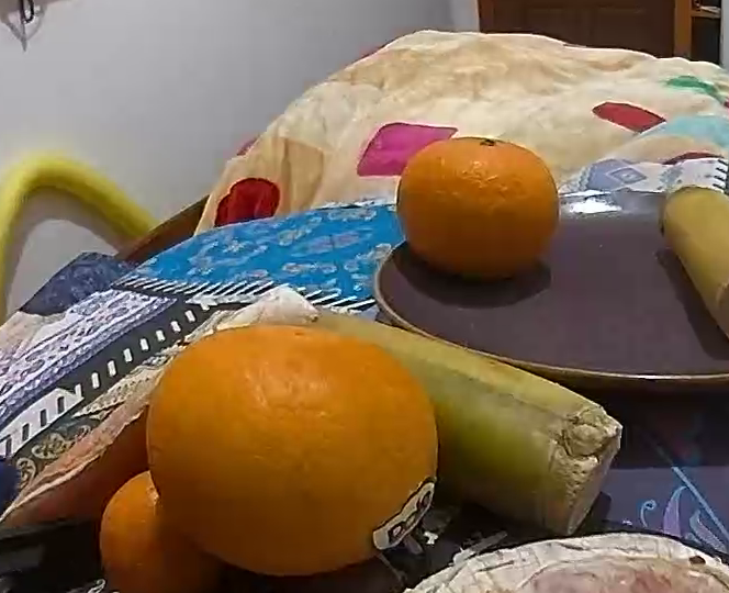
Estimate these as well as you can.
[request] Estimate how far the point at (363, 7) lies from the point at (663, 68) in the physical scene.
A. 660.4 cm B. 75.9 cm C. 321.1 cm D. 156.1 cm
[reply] D.
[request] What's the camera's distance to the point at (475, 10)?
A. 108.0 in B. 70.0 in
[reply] A.
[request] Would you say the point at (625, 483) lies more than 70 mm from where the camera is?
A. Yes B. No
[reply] A.
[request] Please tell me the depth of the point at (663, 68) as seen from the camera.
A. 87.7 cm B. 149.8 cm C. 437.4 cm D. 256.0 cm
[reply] A.
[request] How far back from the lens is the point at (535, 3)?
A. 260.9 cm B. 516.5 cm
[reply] A.
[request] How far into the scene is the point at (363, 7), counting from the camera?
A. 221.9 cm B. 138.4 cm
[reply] A.
